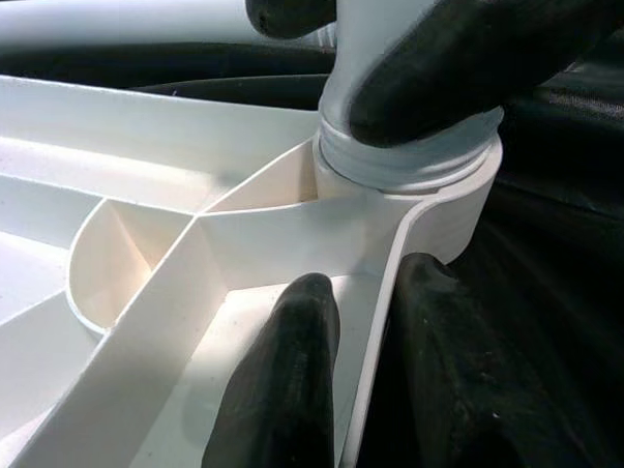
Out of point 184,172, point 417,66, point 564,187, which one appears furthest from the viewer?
point 184,172

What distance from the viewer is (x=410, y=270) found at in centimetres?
8.8

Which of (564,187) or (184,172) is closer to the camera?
(564,187)

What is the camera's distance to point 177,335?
12.1 cm

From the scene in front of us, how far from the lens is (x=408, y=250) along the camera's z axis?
10.6cm

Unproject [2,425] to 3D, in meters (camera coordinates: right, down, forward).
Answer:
(-0.084, 0.052, 0.117)

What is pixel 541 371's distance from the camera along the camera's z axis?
10.4 cm

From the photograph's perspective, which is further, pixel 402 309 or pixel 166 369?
pixel 166 369

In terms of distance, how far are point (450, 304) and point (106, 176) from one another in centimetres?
17.9

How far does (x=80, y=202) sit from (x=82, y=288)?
0.041m

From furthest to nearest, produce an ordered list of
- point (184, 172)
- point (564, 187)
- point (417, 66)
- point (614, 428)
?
point (184, 172) > point (564, 187) > point (614, 428) > point (417, 66)

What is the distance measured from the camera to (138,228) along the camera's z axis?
0.446 feet

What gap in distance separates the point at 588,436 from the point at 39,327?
0.141m

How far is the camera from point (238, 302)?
5.53 inches

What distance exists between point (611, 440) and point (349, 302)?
0.233 feet

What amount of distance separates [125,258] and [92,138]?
0.300 feet

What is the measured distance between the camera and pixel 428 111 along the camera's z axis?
0.232 ft

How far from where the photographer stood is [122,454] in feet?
0.335

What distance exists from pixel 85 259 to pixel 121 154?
0.094 meters

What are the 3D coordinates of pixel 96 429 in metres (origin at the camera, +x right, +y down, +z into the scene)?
(-0.047, 0.043, 0.093)

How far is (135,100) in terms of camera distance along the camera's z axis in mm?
153

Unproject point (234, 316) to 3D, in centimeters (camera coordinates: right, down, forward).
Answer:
(-2.5, 2.7, 13.6)

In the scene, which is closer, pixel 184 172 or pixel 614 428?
pixel 614 428
